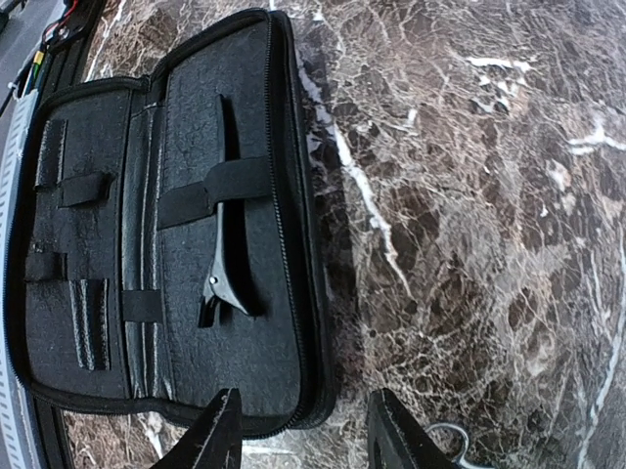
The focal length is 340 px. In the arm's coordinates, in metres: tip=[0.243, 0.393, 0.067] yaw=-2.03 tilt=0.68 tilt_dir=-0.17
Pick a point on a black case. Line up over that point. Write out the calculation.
Black case: at (111, 251)
Going straight down, the gripper lands at: (322, 383)
Offset right in the image: about -0.127 m
Offset up in the image: about 0.058 m
Image right, in the arm's axes = (cos(yaw), sin(yaw)) = (cos(-2.03), sin(-2.03)) = (-0.443, -0.896)
Image up, in the arm's axes = (-sin(yaw), cos(yaw)) = (0.896, -0.443)
Move = offset right * image right + offset up * image up = -0.127 * (-0.443, -0.896) + 0.058 * (0.896, -0.443) = (0.108, 0.088) m
New position = tip + move = (0.243, 0.393) + (0.108, 0.088) = (0.351, 0.481) m
Length of the move = sqrt(0.108^2 + 0.088^2) = 0.139 m
Lined up already (within 0.02 m)? 0.139 >= 0.02, so no
